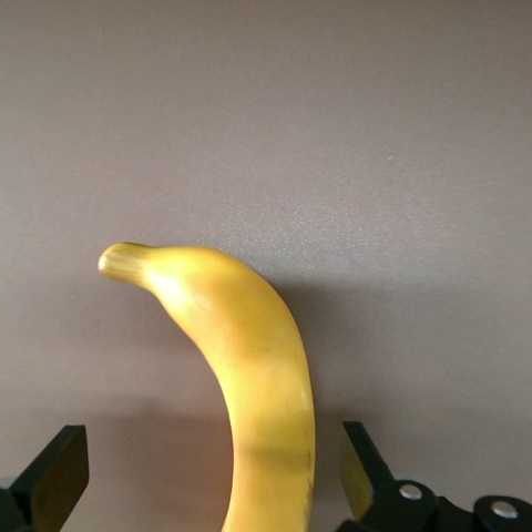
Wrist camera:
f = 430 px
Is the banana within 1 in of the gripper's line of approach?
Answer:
no
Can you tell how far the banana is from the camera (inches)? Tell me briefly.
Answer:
6 in, roughly.
